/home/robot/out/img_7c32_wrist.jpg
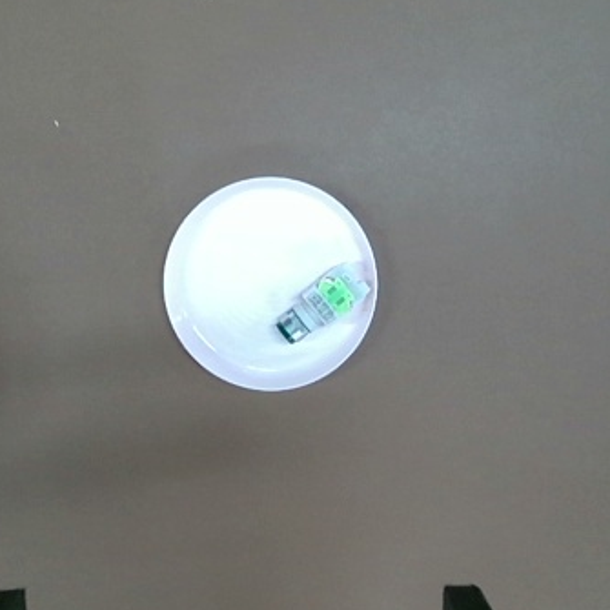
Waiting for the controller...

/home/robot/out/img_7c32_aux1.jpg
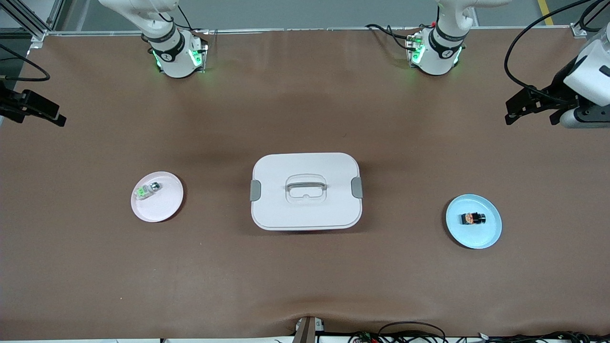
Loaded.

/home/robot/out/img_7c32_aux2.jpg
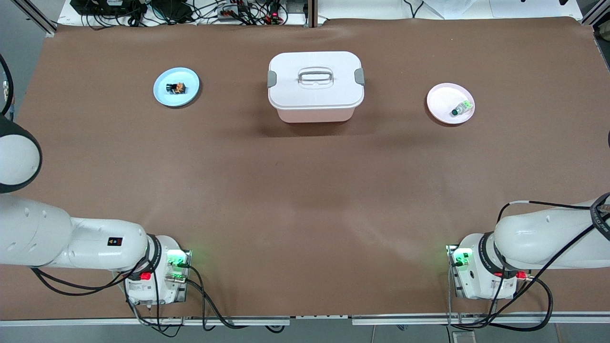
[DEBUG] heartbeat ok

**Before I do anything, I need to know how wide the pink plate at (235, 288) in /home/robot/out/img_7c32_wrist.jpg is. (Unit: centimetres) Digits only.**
18

